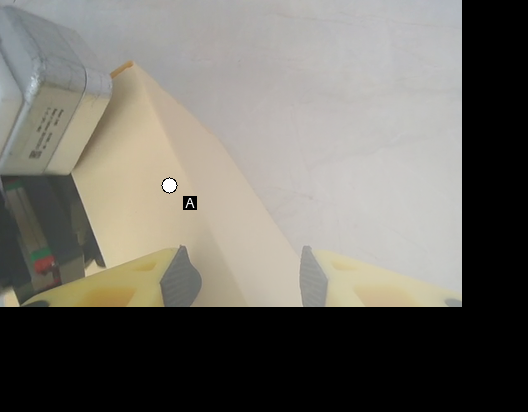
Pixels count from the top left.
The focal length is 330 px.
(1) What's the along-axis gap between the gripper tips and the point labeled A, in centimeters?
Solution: 2.6
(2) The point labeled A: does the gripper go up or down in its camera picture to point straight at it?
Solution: up
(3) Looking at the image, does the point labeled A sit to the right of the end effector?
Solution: No.
